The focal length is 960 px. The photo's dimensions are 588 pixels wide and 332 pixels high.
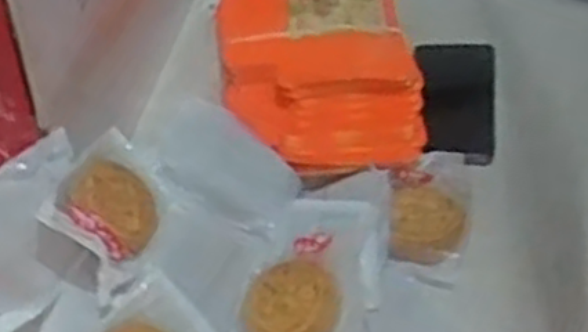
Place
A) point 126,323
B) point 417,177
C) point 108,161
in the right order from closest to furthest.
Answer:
point 126,323 → point 108,161 → point 417,177

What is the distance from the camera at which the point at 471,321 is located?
69.4 cm

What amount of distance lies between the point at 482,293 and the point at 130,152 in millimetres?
282

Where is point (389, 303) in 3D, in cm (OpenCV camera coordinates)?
(6.7, 9.6, 68.1)

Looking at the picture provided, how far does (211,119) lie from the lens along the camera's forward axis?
766mm

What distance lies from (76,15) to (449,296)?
0.347m

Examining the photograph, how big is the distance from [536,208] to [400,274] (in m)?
0.165

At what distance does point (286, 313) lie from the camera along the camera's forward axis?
2.181ft

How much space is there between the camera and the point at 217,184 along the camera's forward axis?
29.36 inches

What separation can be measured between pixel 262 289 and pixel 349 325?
71mm

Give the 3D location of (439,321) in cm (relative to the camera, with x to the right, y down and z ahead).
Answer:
(10.2, 10.9, 68.5)

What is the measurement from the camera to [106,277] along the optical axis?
0.645 metres

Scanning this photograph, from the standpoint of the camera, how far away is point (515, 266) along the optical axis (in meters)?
0.750

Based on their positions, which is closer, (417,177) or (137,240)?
(137,240)

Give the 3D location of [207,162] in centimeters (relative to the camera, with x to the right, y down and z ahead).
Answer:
(-6.7, -0.3, 74.8)

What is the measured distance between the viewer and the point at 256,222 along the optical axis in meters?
0.740

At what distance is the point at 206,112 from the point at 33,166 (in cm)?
15.3

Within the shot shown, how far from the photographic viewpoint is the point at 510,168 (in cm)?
82.3

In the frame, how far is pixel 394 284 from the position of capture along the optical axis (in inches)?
27.36

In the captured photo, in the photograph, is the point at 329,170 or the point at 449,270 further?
the point at 329,170

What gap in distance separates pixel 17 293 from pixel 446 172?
0.357m

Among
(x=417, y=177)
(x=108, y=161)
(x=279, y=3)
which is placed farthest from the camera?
(x=279, y=3)

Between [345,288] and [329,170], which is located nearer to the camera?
[345,288]
